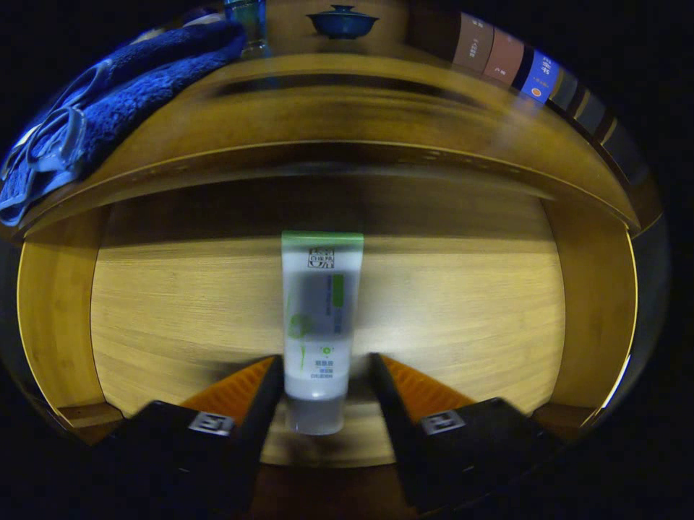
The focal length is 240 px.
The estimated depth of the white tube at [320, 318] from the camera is 12.3 centimetres.
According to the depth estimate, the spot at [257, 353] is 14.4 centimetres from the camera.
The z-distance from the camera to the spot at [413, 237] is 17.2 centimetres.
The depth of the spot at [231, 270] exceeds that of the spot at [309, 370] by 3.6 centimetres.
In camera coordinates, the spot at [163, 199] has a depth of 15.6 centimetres.
